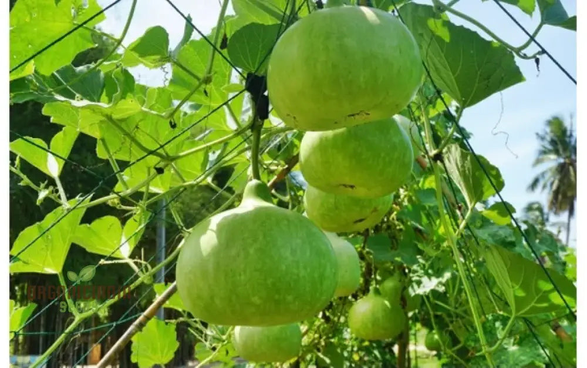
I need the width of the round gourd at pixel 256,265. Measure in millimeters. A rough figure will do. Format: JSON
Answer: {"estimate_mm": 188}
How wide does the gourd stem at pixel 256,147 measure? Measure in millimeters. A rough figure will do. Format: JSON
Answer: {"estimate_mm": 10}
Depth reading at the gourd stem at pixel 256,147? Measure in millimeters. A rough figure will do. Format: JSON
Answer: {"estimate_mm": 1084}
